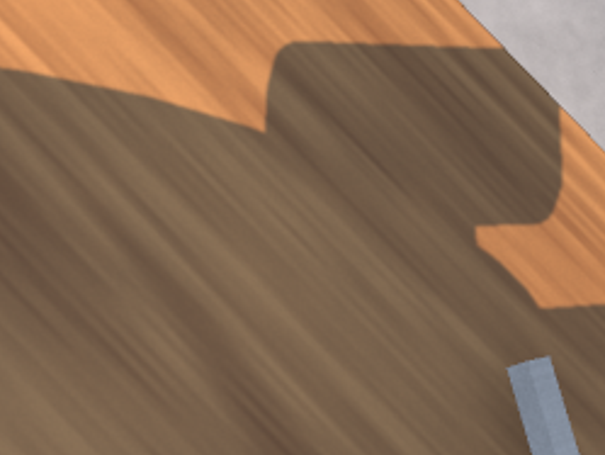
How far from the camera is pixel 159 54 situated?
168 mm

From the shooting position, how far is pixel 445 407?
15.4 cm

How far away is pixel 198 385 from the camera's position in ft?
0.48

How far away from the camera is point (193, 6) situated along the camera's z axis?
0.17 meters

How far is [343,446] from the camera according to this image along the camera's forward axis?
0.15 meters

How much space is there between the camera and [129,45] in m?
0.17

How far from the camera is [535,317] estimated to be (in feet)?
0.54

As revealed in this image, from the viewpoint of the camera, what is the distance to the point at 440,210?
0.553ft
